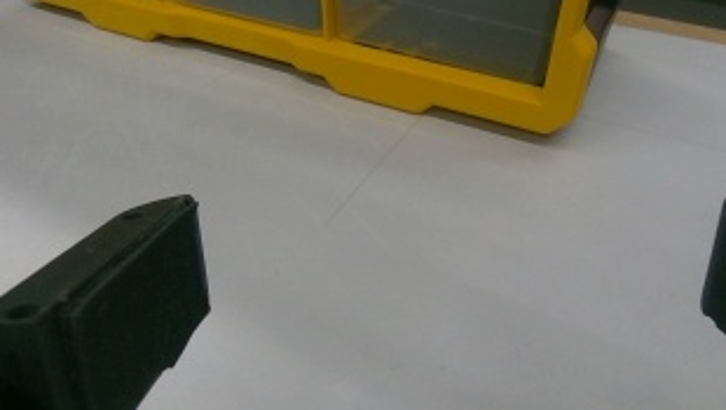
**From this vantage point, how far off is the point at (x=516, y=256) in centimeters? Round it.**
19 cm

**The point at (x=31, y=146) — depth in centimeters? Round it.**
25 cm

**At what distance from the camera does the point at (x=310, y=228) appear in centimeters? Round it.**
21 cm

